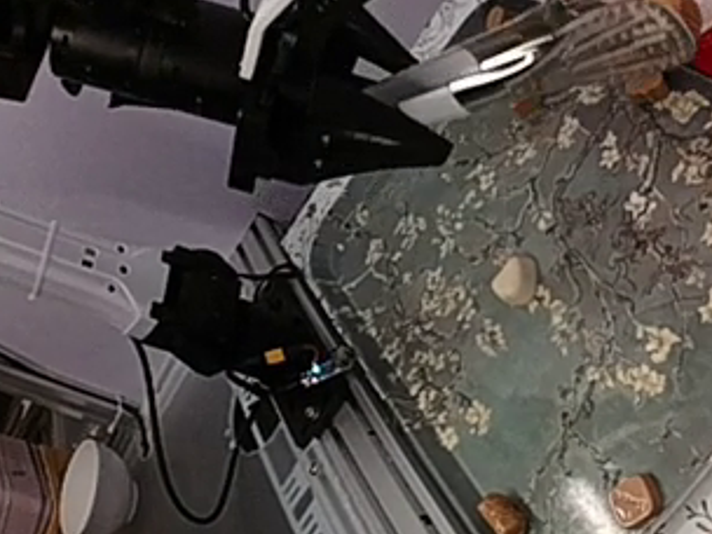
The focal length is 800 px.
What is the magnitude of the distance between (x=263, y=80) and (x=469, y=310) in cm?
26.8

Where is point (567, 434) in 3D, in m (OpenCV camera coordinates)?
(0.122, 0.099, 0.451)

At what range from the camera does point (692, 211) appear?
43.8cm

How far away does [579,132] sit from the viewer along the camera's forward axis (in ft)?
1.769

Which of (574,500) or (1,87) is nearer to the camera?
(1,87)

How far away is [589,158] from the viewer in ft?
1.710

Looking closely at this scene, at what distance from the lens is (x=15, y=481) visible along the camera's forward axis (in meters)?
0.952

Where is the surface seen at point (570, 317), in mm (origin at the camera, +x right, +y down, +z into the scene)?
(132, 32, 482)

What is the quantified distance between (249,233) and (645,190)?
524mm

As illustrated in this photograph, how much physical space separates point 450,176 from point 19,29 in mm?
375

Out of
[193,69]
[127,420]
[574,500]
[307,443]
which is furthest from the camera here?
[127,420]

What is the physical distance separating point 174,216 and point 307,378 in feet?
0.971

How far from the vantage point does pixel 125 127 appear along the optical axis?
0.803 meters

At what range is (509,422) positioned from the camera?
48.9 centimetres

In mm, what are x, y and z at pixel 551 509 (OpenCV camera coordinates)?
(110, 141, 438)

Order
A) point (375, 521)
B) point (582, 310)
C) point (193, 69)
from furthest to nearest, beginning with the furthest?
point (375, 521), point (582, 310), point (193, 69)

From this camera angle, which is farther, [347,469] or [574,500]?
[347,469]

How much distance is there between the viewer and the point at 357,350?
0.642 meters

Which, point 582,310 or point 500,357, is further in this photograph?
point 500,357

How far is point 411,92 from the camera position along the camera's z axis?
0.382 m

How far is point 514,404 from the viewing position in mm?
493

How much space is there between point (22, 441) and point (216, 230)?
1.471ft

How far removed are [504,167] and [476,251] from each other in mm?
69
